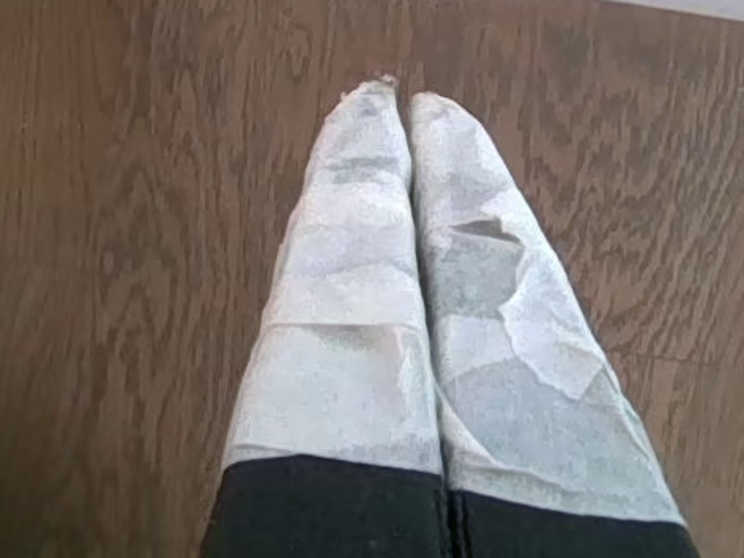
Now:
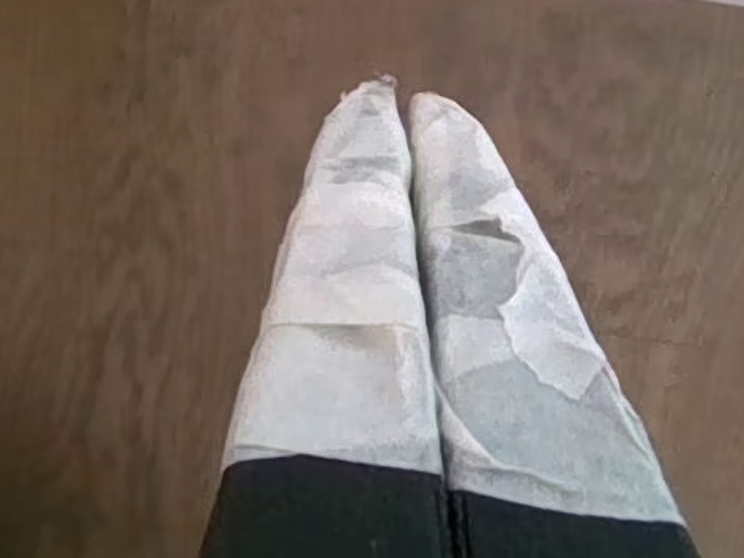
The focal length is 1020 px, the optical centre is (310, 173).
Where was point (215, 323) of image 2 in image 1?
[218, 340]
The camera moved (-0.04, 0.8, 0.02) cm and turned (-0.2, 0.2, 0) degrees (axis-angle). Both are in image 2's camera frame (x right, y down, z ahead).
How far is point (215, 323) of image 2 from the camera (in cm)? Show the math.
Match in image 1: (218, 340)
Lens distortion: small
Without the rotation = (218, 340) rotated by (0.2, -0.2, 0) degrees = (214, 336)
Shift in y = 336 - 323 = 13 px
Pixels from centre = 336 - 173 = 163 px
Depth = (focal length × move down - pixels from centre × move ahead) / shift = (1020 × 0.8 - 163 × 0.02) / 13 = (816 - 3.26) / 13 = 812.74 / 13 = 62.5 cm
